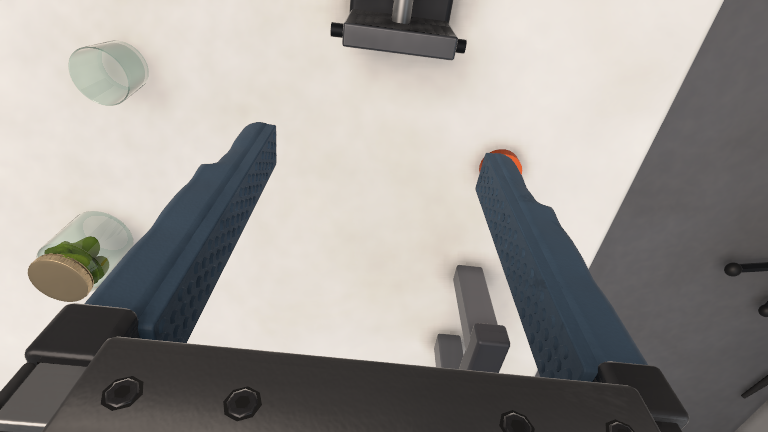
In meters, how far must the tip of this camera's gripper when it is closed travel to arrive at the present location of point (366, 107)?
0.484

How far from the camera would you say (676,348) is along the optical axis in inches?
78.84

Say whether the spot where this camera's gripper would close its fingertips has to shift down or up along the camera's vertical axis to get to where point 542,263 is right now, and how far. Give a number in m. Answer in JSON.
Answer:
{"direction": "down", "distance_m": 0.035}

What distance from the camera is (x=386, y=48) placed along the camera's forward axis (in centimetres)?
45.8

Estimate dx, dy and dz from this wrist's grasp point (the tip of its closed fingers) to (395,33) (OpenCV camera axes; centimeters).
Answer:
(1.4, -17.1, 28.2)

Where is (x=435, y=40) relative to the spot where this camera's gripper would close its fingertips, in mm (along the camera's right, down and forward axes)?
(57, -165, 286)

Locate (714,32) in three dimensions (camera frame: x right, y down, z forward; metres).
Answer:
(0.975, -0.541, 1.244)

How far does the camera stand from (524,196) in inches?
5.35

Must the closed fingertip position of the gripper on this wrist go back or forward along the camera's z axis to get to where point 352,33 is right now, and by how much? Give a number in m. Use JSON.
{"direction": "forward", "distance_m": 0.283}

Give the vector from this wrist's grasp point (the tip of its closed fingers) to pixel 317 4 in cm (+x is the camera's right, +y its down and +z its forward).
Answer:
(-8.6, -25.5, 38.8)

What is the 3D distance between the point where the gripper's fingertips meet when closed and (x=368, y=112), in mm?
486

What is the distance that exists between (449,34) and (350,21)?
108 mm

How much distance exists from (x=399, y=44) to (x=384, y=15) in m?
0.087

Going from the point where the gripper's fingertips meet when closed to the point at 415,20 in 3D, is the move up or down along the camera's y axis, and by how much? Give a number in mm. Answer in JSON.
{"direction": "up", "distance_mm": 214}

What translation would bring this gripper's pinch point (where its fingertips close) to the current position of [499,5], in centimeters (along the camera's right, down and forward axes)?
(15.3, -25.2, 38.4)

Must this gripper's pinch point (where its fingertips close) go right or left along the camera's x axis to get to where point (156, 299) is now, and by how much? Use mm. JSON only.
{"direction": "left", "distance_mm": 42}

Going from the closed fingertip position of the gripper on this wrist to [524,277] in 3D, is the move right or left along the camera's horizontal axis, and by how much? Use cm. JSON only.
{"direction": "right", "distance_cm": 4.0}

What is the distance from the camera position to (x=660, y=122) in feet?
2.084

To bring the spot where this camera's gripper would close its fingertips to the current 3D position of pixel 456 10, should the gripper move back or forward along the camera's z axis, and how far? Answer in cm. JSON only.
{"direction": "forward", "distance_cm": 38.9}

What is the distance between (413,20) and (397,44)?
0.078 m
